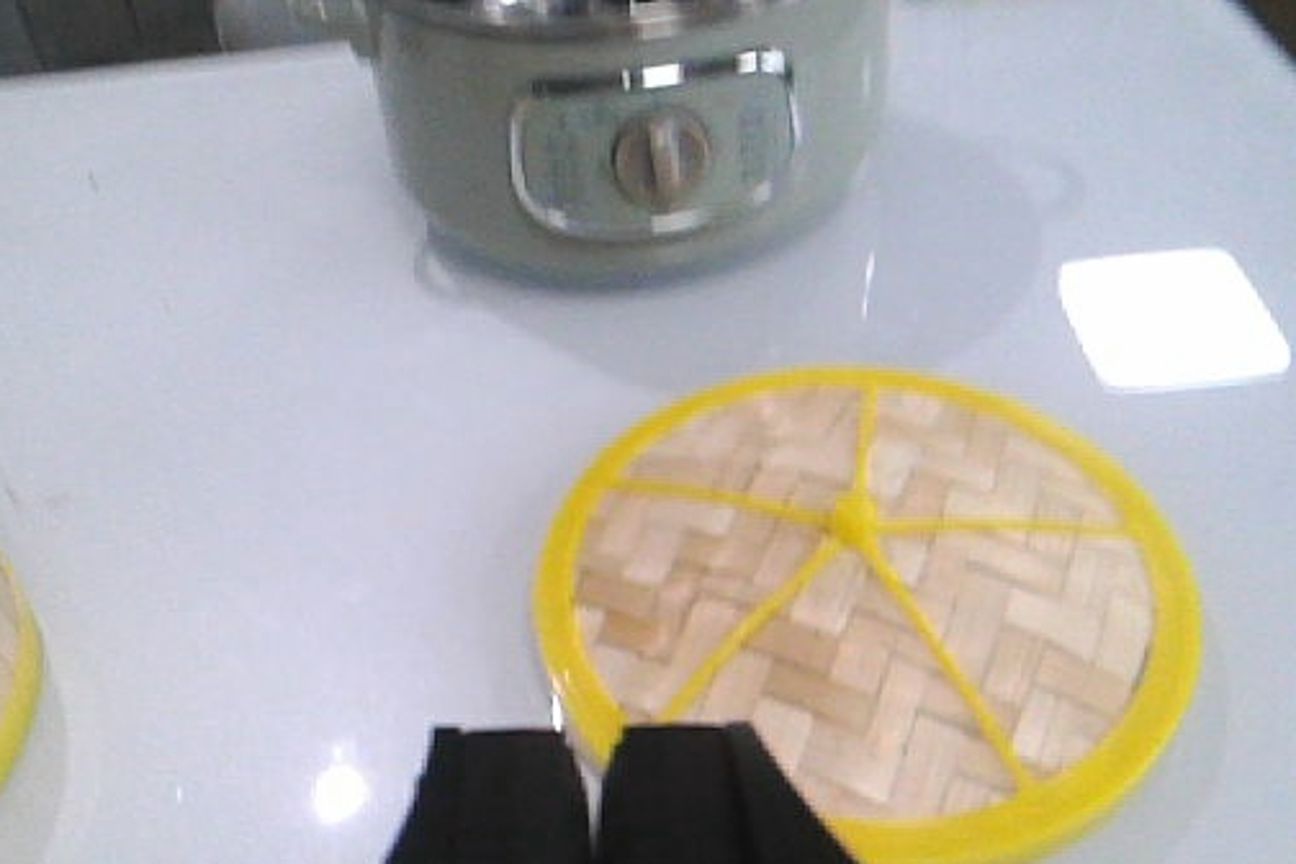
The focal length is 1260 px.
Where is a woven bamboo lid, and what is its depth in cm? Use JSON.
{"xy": [878, 567], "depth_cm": 41.3}
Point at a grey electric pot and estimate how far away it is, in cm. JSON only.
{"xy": [631, 83], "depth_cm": 50.0}
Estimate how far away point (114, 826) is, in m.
0.421
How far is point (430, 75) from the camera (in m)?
0.533
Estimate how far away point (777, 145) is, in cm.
53.2
